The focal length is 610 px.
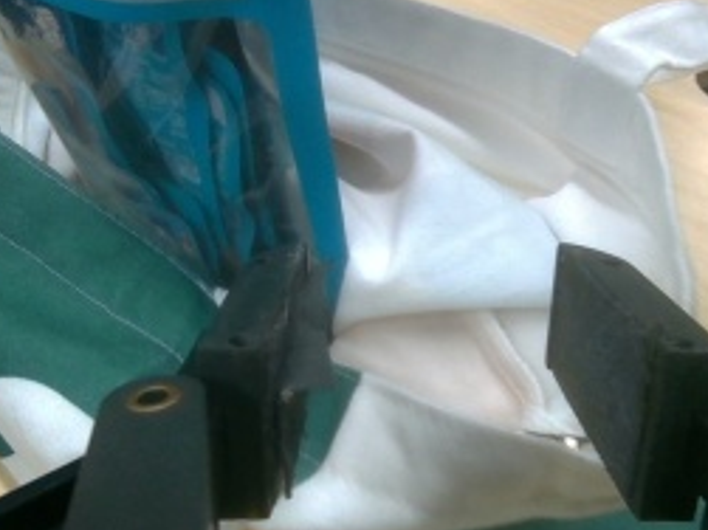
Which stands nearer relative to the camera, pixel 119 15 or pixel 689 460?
pixel 689 460

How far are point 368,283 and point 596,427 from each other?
11.5 cm

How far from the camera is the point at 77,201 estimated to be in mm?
187

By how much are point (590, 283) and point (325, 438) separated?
0.080 m

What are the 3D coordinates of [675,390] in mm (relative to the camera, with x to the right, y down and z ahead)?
(38, 15, 71)

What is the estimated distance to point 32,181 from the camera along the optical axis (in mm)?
189

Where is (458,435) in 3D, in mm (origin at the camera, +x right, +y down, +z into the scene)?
(22, 35, 126)

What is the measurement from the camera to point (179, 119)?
0.158m

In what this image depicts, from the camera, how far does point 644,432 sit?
74 millimetres

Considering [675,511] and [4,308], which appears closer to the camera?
[675,511]

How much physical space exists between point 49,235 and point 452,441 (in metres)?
0.134

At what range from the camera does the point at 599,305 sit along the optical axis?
0.283 ft

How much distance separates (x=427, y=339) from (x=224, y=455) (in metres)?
0.138

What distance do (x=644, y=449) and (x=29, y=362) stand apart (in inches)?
6.24

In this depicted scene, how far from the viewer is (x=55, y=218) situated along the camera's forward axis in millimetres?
187

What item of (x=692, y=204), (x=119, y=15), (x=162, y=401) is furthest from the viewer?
(x=692, y=204)

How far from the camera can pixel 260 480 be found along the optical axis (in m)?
0.076

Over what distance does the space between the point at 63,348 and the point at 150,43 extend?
87mm

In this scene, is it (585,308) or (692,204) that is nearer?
(585,308)

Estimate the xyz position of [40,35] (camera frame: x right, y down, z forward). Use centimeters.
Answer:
(-8.1, -5.9, 15.8)

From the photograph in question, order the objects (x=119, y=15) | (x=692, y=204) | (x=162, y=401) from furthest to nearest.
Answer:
(x=692, y=204), (x=119, y=15), (x=162, y=401)

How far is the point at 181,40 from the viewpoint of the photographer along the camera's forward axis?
140 mm

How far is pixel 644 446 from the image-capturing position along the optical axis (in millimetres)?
75
